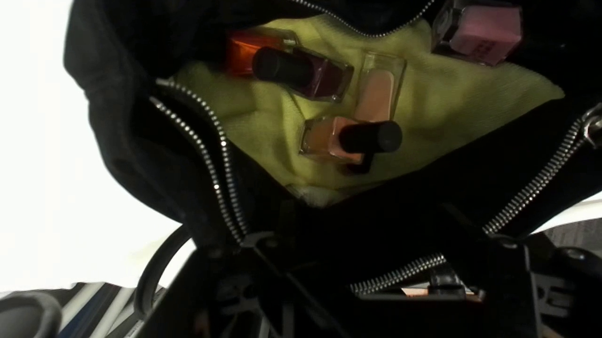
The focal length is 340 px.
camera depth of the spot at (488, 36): 0.200 m.
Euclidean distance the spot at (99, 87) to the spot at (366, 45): 0.161 m.
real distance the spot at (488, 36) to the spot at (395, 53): 0.053 m.
